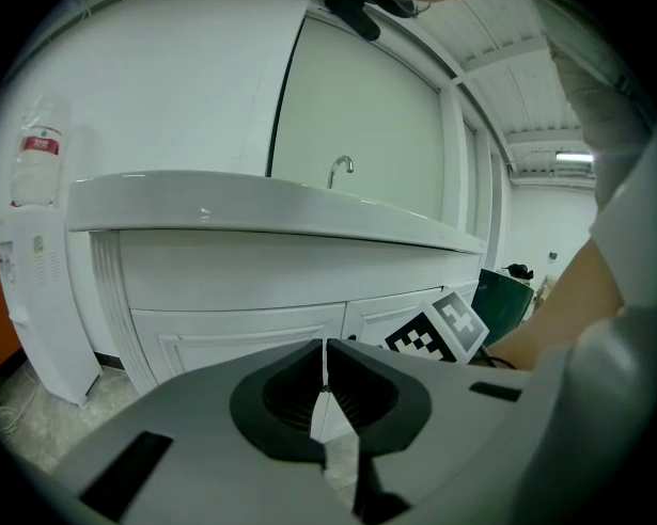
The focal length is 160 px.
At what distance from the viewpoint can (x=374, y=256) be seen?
0.769ft

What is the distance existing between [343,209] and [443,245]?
0.826 ft

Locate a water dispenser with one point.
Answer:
[36, 281]

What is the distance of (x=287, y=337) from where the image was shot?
20.3 cm

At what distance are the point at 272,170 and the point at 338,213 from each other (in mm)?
723

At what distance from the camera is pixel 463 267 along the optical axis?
1.333 ft

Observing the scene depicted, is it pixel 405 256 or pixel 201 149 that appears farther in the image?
pixel 201 149

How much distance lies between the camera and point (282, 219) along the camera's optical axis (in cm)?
14.8

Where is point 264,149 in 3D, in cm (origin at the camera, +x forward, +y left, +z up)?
(53.6, 25.1, 44.7)

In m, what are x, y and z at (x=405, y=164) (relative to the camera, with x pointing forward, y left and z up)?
(1.053, -0.585, 0.742)

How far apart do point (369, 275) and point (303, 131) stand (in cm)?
89.0

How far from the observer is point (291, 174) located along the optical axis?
747 mm

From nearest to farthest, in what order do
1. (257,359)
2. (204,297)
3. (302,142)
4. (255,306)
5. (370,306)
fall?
(257,359), (204,297), (255,306), (370,306), (302,142)

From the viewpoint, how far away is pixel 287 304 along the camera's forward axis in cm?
19.3

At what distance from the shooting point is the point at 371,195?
971 mm

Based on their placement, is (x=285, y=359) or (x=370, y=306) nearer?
(x=285, y=359)

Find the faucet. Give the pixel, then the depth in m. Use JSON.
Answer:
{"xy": [348, 166], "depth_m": 0.507}

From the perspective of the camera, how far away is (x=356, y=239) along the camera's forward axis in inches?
8.31

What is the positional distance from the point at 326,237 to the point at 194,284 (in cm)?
15.5
